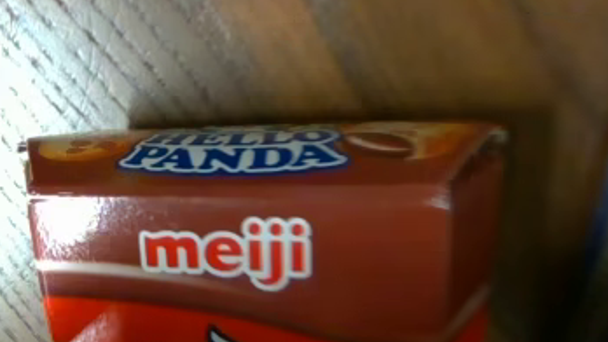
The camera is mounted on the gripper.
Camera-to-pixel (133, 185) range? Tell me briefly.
Pixel (133, 185) appears at a camera distance of 7.5 cm.
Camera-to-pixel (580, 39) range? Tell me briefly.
Pixel (580, 39) appears at a camera distance of 10.9 cm.
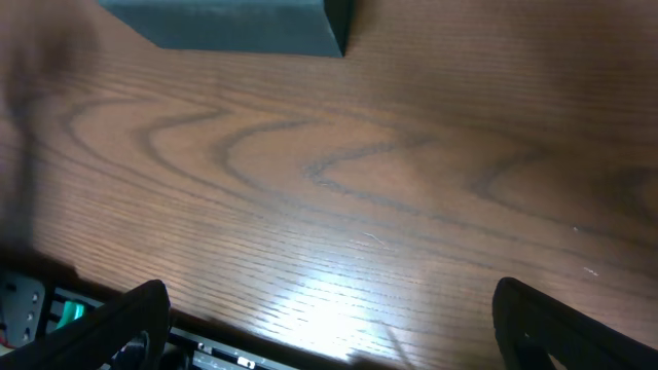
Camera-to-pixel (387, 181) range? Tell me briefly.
Pixel (387, 181) appears at a camera distance of 28.5 cm.
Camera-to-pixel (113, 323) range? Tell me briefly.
Pixel (113, 323) appears at a camera distance of 7.2 cm.
